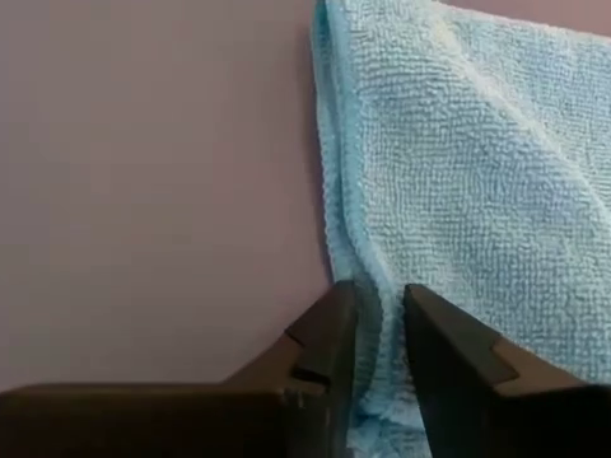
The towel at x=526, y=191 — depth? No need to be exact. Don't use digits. Eleven centimetres.
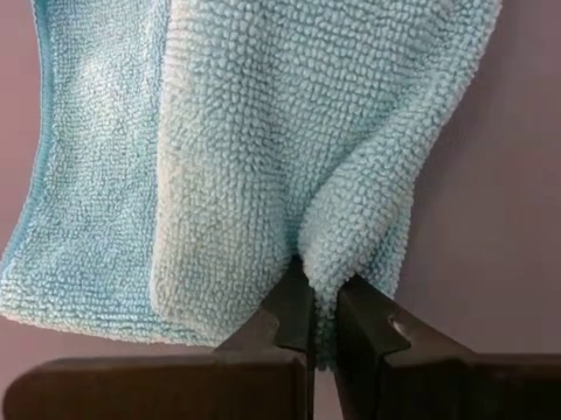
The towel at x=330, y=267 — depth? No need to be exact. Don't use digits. Nine centimetres.
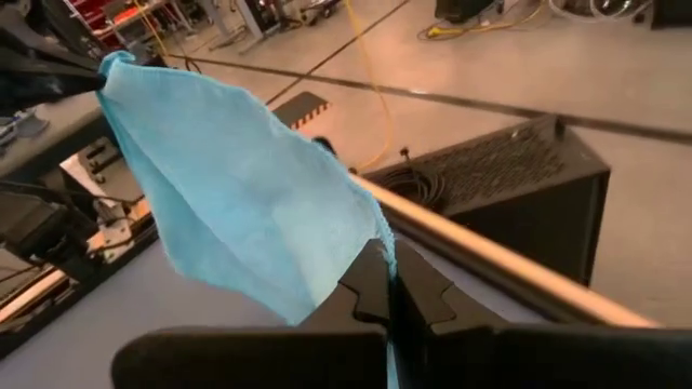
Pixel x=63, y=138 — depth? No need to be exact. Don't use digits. Thirty-three centimetres.
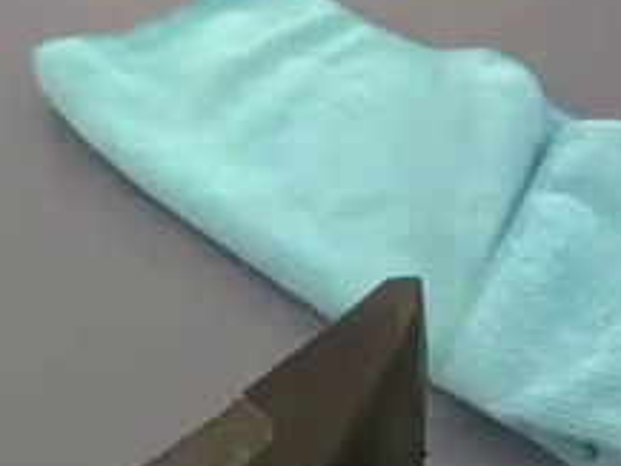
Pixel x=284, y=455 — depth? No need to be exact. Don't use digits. Seven centimetres.
